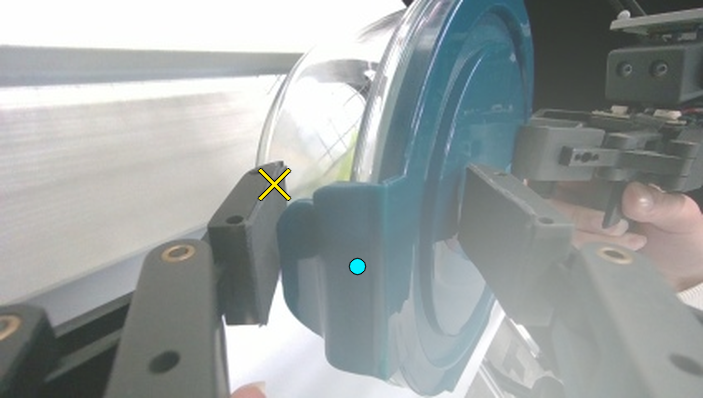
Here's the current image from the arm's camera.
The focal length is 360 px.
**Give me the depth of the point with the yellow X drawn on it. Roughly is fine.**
Roughly 10 cm.

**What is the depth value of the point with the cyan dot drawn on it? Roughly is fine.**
The depth is 8 cm.

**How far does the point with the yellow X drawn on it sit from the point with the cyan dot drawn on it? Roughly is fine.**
3 cm or so.

